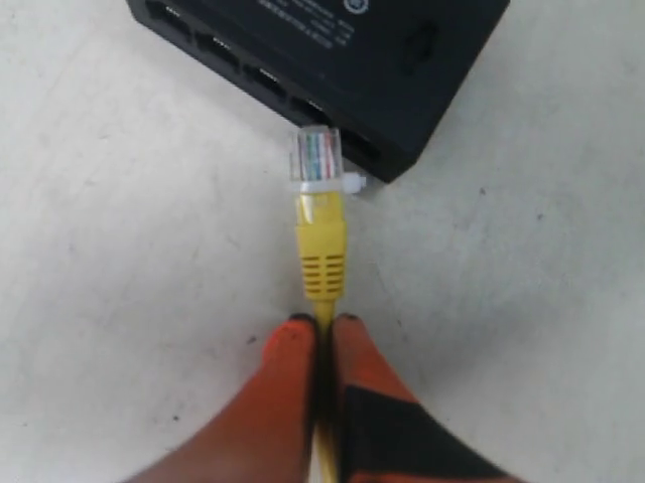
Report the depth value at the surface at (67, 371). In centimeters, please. I'd estimate 11.8 centimeters.
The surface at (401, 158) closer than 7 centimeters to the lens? No
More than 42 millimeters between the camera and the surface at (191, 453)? Yes
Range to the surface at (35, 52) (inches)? Somewhere near 5.1 inches.
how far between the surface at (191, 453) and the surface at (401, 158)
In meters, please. About 0.074 meters apart.
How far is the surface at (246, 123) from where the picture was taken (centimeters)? Estimated at 13.5 centimeters.
